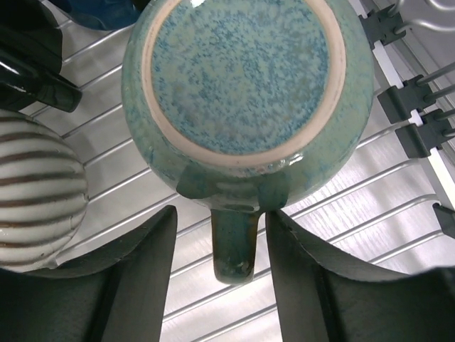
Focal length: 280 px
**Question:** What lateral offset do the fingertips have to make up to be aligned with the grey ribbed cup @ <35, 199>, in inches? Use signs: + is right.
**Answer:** -3.5

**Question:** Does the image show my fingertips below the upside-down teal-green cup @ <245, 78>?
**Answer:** yes

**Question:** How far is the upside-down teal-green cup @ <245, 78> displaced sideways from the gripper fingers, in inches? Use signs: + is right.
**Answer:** 0.4

